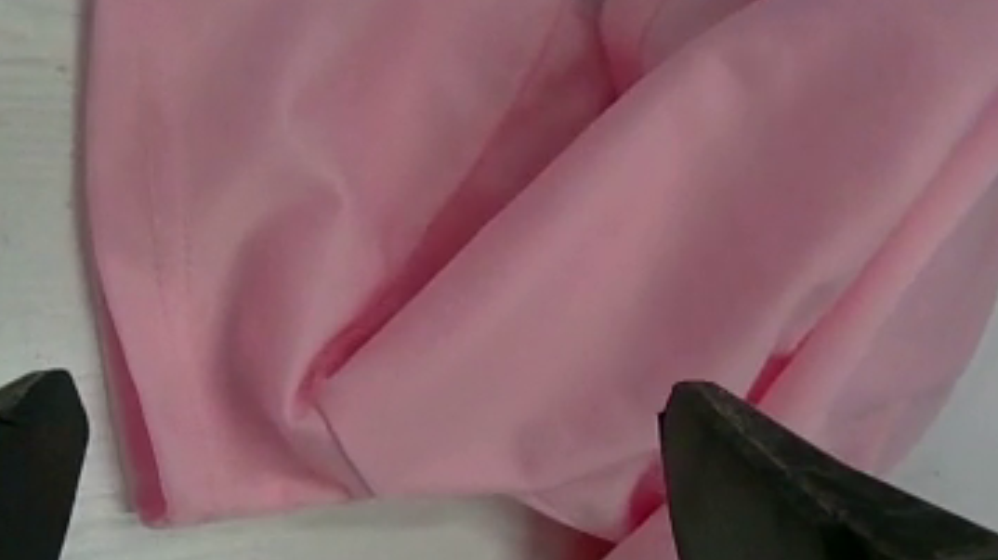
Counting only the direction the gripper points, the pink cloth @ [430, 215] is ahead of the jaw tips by 11.2 centimetres.
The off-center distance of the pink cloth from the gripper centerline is 1.1 centimetres right.
